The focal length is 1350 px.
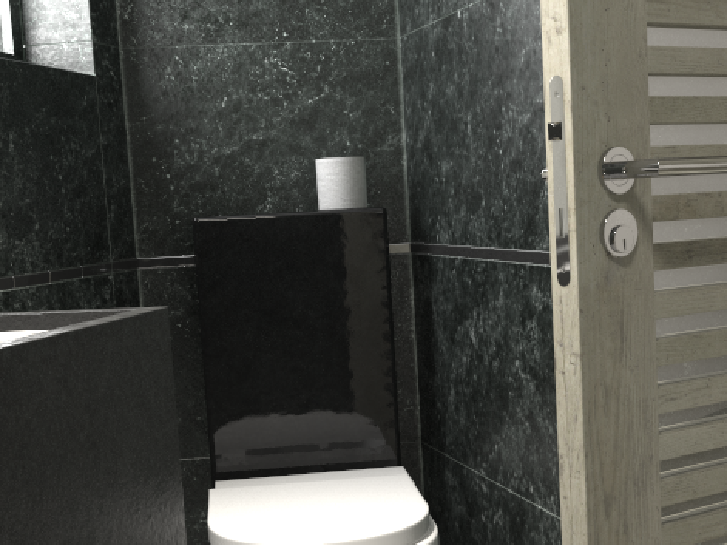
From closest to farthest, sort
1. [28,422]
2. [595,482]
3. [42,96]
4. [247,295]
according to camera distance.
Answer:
[28,422] < [595,482] < [42,96] < [247,295]

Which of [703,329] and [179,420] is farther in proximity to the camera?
[179,420]

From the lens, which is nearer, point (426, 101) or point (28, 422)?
point (28, 422)

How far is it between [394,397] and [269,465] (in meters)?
0.37

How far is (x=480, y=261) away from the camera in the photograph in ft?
10.3

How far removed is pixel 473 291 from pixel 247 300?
0.60 meters

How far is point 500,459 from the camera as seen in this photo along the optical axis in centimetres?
310

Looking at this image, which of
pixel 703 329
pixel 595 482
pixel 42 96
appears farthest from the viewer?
pixel 42 96

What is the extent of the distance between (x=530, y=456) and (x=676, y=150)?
47.7 inches

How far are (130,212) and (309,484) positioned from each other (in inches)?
36.4

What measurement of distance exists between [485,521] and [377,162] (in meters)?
1.04

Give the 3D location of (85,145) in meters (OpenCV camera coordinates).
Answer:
(-0.68, -0.31, 3.37)

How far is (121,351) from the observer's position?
1.94 m

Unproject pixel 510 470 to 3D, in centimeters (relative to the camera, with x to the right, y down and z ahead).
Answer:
(33, 45, 304)

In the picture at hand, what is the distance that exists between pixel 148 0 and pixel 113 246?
657 mm

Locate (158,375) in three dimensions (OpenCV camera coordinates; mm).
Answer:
(-313, 160, 2075)

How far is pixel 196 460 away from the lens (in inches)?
145

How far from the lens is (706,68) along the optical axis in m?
1.87

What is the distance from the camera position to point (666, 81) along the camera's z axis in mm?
1852

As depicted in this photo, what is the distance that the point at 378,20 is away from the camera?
3.68m

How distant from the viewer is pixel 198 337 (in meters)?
3.67

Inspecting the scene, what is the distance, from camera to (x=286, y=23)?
3.66 metres

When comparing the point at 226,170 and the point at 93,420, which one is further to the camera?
the point at 226,170
